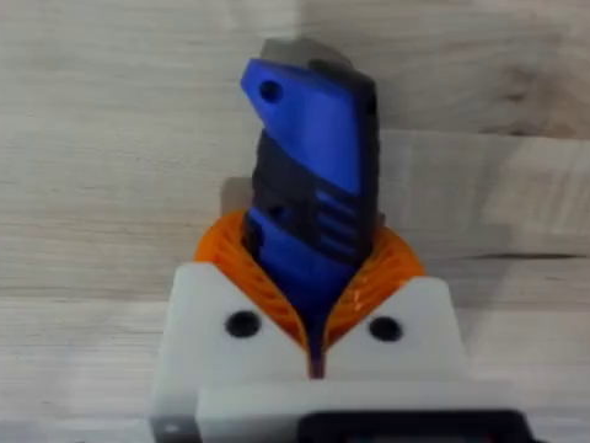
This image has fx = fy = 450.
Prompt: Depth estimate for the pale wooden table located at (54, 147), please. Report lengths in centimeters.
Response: 18.6 centimeters

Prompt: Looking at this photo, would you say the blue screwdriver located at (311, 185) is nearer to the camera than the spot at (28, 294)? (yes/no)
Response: yes

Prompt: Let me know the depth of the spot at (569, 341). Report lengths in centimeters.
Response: 24.8 centimeters

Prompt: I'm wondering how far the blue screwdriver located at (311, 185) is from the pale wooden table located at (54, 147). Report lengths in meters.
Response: 0.108 meters

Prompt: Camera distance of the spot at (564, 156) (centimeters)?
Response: 19.8 centimeters

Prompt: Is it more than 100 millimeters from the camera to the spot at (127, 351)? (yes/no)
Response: yes

